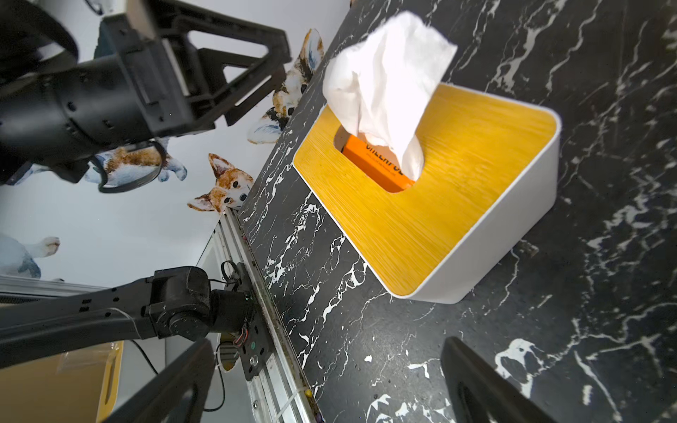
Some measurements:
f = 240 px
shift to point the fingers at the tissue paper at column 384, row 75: 3 cm to the right / 9 cm up.
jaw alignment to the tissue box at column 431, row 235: 6 cm to the right / 1 cm up.
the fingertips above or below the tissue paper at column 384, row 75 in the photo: Below.
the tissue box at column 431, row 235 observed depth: 15 cm.
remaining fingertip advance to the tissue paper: 10 cm.
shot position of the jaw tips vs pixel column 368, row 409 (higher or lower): Higher.
